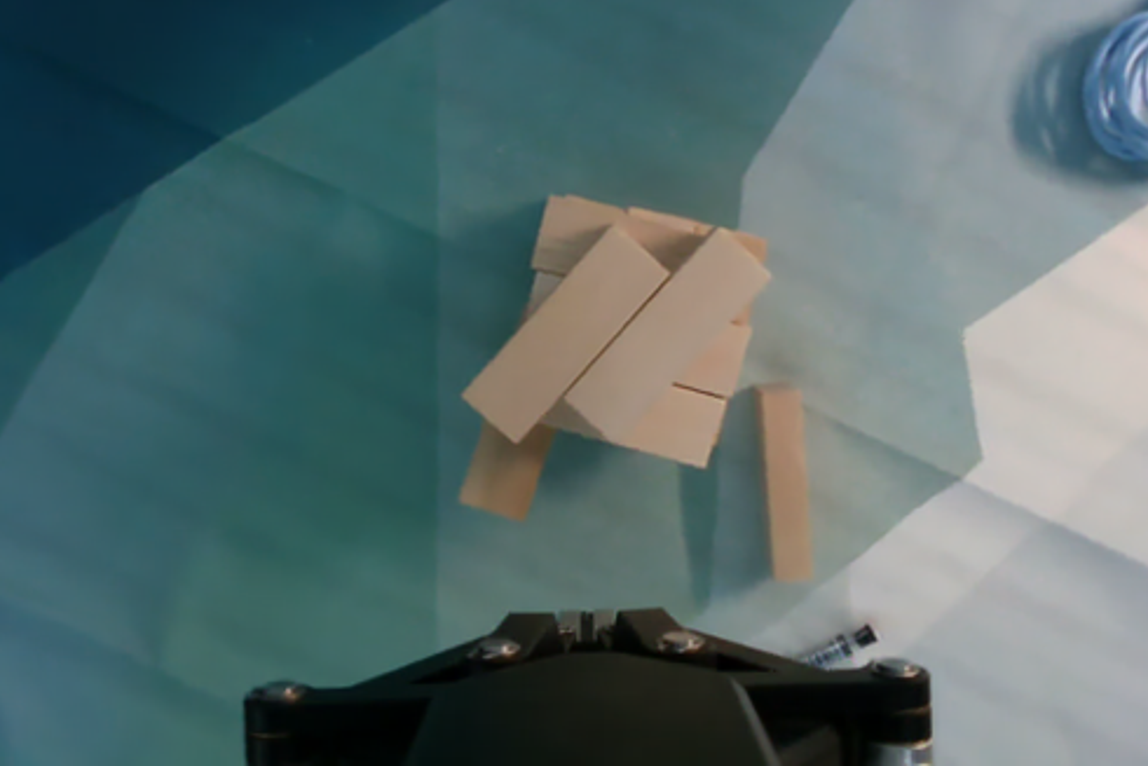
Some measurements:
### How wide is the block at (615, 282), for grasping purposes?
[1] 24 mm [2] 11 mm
1

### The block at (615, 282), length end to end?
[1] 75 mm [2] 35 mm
1

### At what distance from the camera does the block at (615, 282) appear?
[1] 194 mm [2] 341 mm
2

